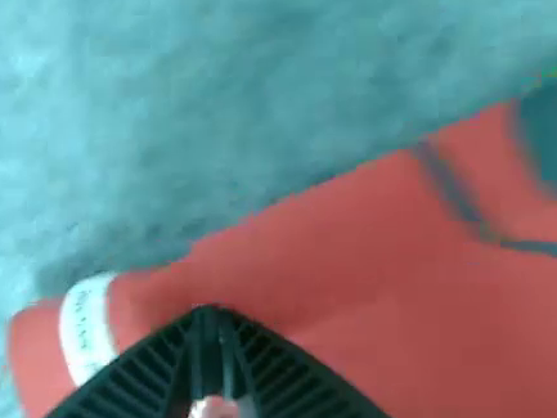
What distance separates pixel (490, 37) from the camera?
Estimated at 130 millimeters.

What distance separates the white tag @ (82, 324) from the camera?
Estimated at 122 millimeters.

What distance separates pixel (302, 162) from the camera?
Estimated at 135 millimeters.

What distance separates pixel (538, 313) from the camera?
Estimated at 123 millimeters.

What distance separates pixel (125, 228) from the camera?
Estimated at 139 millimeters.

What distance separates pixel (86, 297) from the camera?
Estimated at 124 millimeters.

